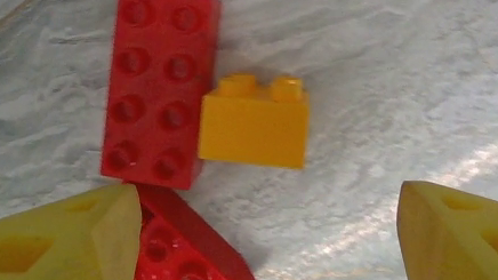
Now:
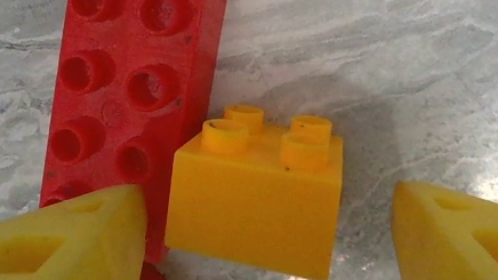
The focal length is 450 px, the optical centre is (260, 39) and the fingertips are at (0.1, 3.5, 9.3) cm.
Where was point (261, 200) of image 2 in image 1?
[260, 122]
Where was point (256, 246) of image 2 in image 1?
[258, 152]
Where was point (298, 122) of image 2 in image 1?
[280, 79]
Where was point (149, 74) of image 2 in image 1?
[176, 61]
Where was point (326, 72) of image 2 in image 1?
[295, 47]
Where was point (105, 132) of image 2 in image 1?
[148, 101]
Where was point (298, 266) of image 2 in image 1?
[284, 160]
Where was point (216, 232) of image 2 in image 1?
[232, 146]
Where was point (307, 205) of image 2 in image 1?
[289, 122]
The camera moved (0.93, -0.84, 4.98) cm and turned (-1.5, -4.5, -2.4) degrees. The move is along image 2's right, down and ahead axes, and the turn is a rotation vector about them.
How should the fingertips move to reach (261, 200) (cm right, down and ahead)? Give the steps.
Match in image 1: (260, 122)
Lens distortion: small
Corrected for the turn = (260, 122) rotated by (1.5, 4.5, 2.4) degrees = (292, 111)
Shift in y = 111 - 200 = -89 px
Pixels from centre = 111 - 39 = 72 px
Depth = (focal length · move down - pixels from centre · move ahead) / shift = (450 · (-0.84) - 72 · 4.98) / (-89) = (-378 - 358.56) / (-89) = -736.56 / (-89) = 8.3 cm
Right of the camera = (x - centre x) · depth / focal length = (261 - 260) · 8.3 / 450 = 0.0 cm
Down from the camera = (y - centre y) · depth / focal length = (200 - 39) · 8.3 / 450 = 3.0 cm
Offset = (right, down, depth) - fingertips = (0.0, 3.0, 8.3) - (0.1, 3.5, 9.3) = (-0.1, -0.5, -1.0) cm
Would the fingertips close on that exact spot? yes
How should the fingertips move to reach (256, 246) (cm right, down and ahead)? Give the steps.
Match in image 1: (258, 152)
Lens distortion: small
Corrected for the turn = (258, 152) rotated by (1.5, 4.5, 2.4) degrees = (289, 140)
Shift in y = 140 - 246 = -106 px
Pixels from centre = 140 - 39 = 101 px
Depth = (focal length · move down - pixels from centre · move ahead) / shift = (450 · (-0.84) - 101 · 4.98) / (-106) = (-378 - 502.98) / (-106) = -880.98 / (-106) = 8.3 cm
Right of the camera = (x - centre x) · depth / focal length = (256 - 260) · 8.3 / 450 = -0.1 cm
Down from the camera = (y - centre y) · depth / focal length = (246 - 39) · 8.3 / 450 = 3.8 cm
Offset = (right, down, depth) - fingertips = (-0.1, 3.8, 8.3) - (0.1, 3.5, 9.3) = (-0.2, 0.3, -1.0) cm
Would the fingertips close on that exact spot? yes
